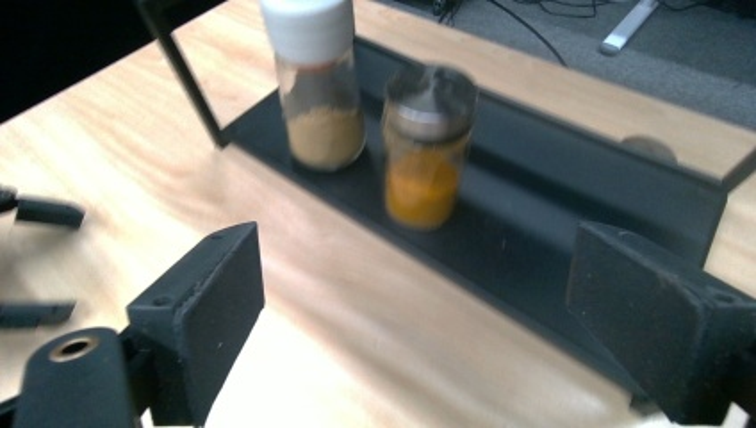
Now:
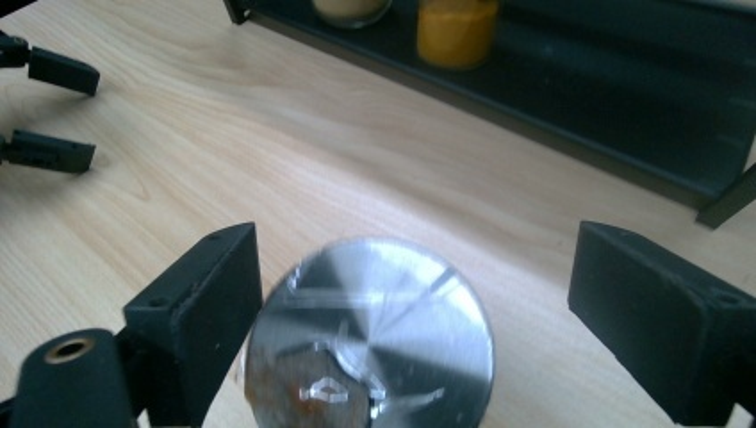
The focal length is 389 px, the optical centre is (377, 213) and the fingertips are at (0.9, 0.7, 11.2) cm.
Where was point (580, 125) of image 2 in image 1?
[530, 296]
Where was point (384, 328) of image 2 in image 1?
out of view
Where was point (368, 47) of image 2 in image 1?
[339, 194]
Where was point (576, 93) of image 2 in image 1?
[530, 258]
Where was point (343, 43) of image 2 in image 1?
[316, 188]
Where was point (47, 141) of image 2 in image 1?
[28, 310]
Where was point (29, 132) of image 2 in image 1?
[11, 304]
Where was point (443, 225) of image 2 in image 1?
[398, 402]
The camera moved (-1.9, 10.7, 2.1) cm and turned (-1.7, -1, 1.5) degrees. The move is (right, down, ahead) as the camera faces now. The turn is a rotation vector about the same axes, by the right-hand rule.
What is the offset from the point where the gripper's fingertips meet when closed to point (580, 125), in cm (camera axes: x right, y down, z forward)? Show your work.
In image 1: (530, 296)
Lens distortion: small
Without the rotation = (530, 296) rotated by (1.7, 1, -1.5) degrees = (539, 280)
Disparity in y = 280 - 125 = 155 px
Pixels from centre = 280 - 213 = 67 px
Depth = (focal length * move down - pixels from centre * move ahead) / disparity = (389 * 10.7 - 67 * 2.1) / 155 = (4162.3 - 140.7) / 155 = 4021.6 / 155 = 25.9 cm
Right of the camera = (x - centre x) * depth / focal length = (580 - 377) * 25.9 / 389 = 13.5 cm
Down from the camera = (y - centre y) * depth / focal length = (125 - 213) * 25.9 / 389 = -5.9 cm
Offset = (right, down, depth) - fingertips = (13.5, -5.9, 25.9) - (0.9, 0.7, 11.2) = (12.6, -6.6, 14.7) cm
Between the fingers? no
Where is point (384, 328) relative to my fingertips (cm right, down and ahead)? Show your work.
In image 1: out of view, so can't triangulate
Depth by eye ~ 9.6 cm
Right of the camera = (x - centre x) * depth / focal length = (384 - 377) * 9.6 / 389 = 0.2 cm
Down from the camera = (y - centre y) * depth / focal length = (328 - 213) * 9.6 / 389 = 2.8 cm
Offset = (right, down, depth) - fingertips = (0.2, 2.8, 9.6) - (0.9, 0.7, 11.2) = (-0.7, 2.1, -1.6) cm
Between the fingers? maybe
